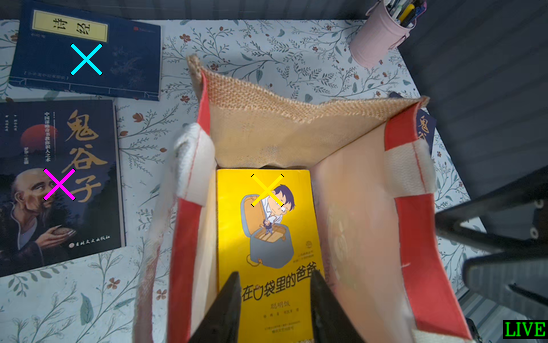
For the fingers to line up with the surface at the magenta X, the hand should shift 28.5 centimetres left.
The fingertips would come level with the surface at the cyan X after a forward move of 28.3 centimetres.
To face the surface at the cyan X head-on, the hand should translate 29.8 centimetres left and 9.9 centimetres up.
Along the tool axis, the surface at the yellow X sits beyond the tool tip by 15.3 centimetres.
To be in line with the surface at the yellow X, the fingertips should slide 0.9 centimetres left.
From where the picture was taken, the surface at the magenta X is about 25.5 centimetres away.
